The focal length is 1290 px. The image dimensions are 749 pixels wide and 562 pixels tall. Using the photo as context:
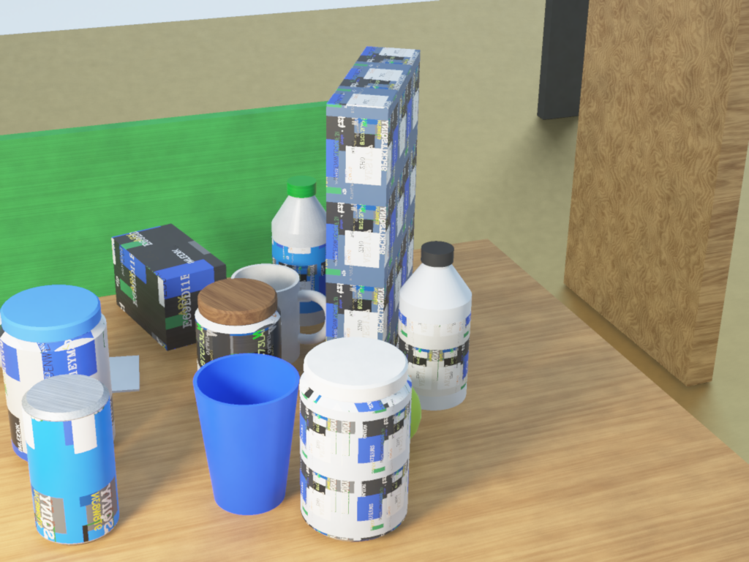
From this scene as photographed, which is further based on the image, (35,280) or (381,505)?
(35,280)

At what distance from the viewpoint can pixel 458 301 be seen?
1.169 m

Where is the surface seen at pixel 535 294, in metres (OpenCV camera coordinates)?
(0.179, 0.015, 1.432)

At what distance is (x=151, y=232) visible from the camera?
136.8cm

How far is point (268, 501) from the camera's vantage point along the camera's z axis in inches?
41.52

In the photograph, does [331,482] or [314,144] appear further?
[314,144]

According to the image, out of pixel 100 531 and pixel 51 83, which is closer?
pixel 100 531

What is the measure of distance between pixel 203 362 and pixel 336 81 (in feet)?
12.518

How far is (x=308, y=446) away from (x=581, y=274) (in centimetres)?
233.4

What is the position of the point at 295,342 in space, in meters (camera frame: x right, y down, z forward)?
(-0.079, 0.061, 1.278)

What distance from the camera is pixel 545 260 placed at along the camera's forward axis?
11.434ft

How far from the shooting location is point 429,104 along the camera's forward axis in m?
4.687

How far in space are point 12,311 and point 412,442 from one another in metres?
0.366

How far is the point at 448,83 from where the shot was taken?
4.925m

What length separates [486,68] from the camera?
16.766 feet

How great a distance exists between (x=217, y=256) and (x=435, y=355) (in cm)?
61.8

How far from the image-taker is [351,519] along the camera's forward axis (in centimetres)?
100.9
